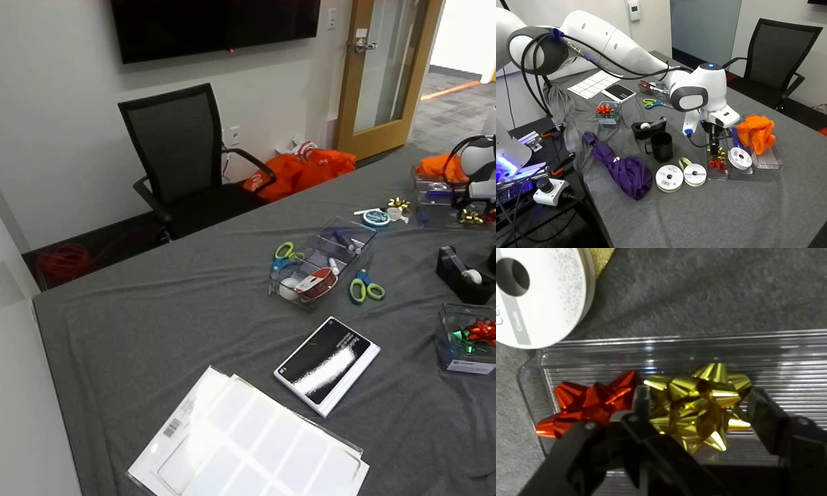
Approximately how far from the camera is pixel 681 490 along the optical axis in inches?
2.91

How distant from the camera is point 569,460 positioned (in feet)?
0.30

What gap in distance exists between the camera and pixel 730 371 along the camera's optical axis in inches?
6.92

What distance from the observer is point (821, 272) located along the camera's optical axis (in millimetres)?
145

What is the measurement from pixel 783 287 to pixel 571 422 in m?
0.14

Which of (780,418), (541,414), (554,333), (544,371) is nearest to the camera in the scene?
(780,418)

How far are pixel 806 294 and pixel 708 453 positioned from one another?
0.412 ft

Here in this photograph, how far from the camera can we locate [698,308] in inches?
6.26

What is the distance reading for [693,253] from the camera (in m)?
0.15

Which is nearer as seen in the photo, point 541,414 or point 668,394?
point 668,394

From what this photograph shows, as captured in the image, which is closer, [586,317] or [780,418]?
[780,418]

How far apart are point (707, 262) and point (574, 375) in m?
0.11

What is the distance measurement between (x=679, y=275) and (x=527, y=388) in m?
0.14

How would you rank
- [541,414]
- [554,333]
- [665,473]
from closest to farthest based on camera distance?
[665,473], [554,333], [541,414]

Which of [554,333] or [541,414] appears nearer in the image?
[554,333]

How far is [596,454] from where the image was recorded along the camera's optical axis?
10.7 cm

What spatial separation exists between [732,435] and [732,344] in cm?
7.1

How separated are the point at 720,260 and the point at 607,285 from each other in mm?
65

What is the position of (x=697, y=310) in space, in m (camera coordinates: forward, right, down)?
(0.160, 0.021, -0.037)

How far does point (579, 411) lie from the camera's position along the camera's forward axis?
149 mm

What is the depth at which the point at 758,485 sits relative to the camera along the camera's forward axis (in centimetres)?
8.7

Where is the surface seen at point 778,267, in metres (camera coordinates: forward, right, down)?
(0.146, 0.062, -0.056)

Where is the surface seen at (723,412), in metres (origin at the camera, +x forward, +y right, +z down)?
(0.155, 0.035, 0.024)
